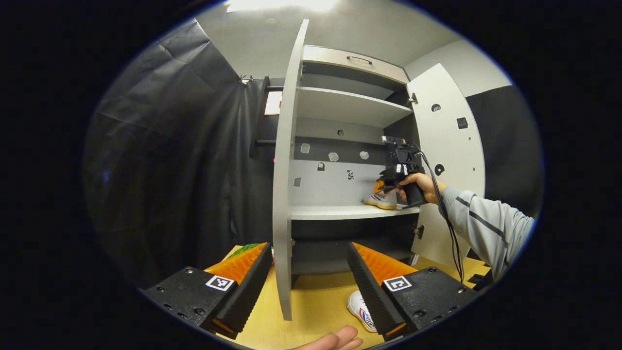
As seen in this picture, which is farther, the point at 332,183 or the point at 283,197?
the point at 332,183

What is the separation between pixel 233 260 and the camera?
3.84 inches

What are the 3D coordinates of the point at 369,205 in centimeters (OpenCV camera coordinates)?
(24.4, 13.0, 58.7)

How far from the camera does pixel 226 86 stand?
0.789 metres

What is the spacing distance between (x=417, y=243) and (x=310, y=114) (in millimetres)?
740

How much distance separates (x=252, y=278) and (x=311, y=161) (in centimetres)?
62.2

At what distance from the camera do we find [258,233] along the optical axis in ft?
3.310

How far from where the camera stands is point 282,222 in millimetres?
147

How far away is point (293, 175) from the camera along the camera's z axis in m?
0.672

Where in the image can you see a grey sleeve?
(486, 223)

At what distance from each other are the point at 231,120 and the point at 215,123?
196 millimetres

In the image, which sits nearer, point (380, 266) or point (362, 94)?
point (380, 266)

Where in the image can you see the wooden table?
[316, 296]

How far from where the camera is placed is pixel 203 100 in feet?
1.972

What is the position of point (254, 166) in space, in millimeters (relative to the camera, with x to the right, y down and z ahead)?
(-369, -89, 1001)

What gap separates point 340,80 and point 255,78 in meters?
0.913

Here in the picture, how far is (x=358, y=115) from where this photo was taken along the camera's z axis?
61.9cm

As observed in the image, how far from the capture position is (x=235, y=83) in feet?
2.951

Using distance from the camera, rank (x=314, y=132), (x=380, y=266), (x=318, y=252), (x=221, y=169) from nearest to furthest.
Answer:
(x=380, y=266) → (x=318, y=252) → (x=314, y=132) → (x=221, y=169)
